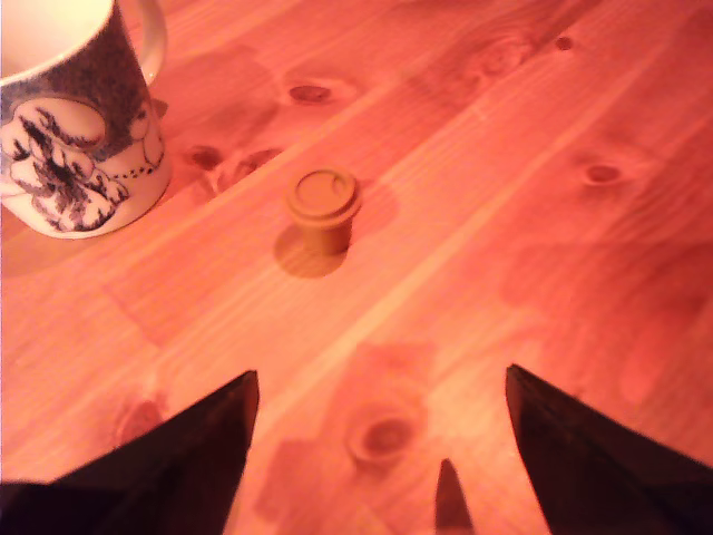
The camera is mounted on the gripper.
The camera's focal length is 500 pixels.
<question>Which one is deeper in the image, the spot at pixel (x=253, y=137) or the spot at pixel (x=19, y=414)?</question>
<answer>the spot at pixel (x=253, y=137)</answer>
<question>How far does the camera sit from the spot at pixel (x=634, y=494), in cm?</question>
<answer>around 7.4 centimeters</answer>
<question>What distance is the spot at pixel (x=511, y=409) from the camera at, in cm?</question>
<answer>around 12.1 centimeters</answer>
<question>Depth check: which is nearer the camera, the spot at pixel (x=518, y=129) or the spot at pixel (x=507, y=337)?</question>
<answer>the spot at pixel (x=507, y=337)</answer>
